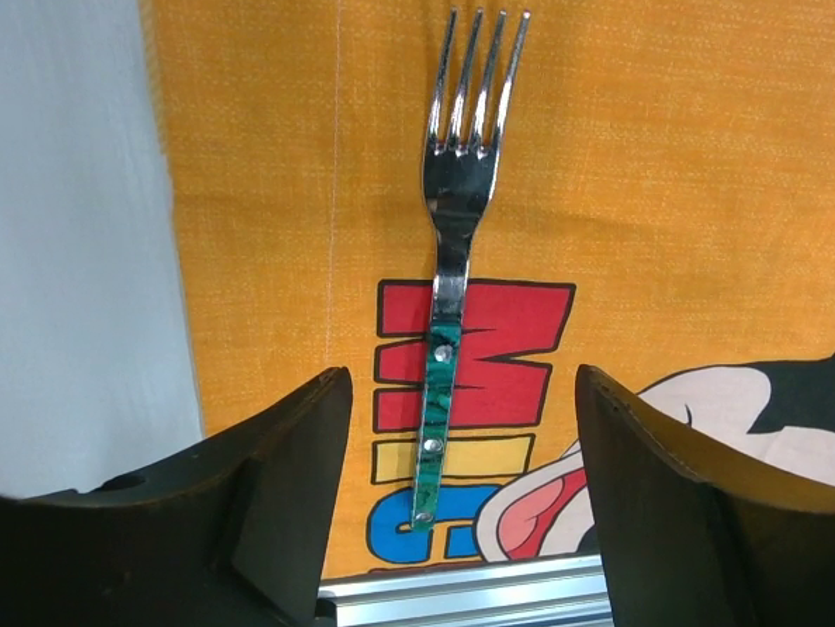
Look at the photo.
How far ahead of the fingertips, along the gripper's axis, is the green-handled fork at (457,197)?
1: 60 mm
2: 123 mm
3: 29 mm
1
